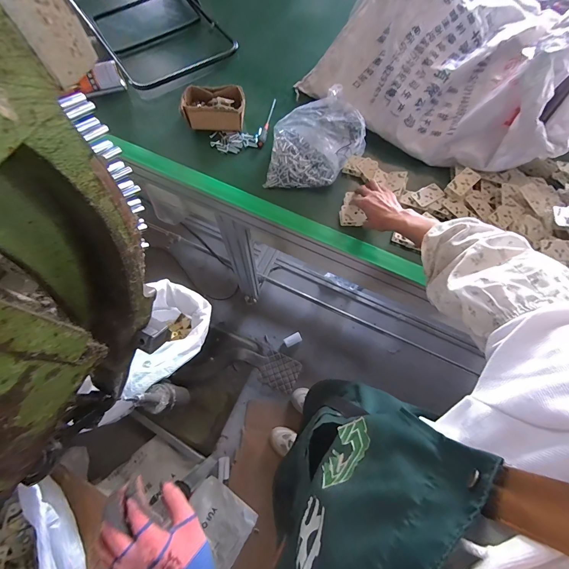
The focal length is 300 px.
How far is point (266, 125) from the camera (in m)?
0.78
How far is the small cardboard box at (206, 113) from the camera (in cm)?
77.3
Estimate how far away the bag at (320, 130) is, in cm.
70.6
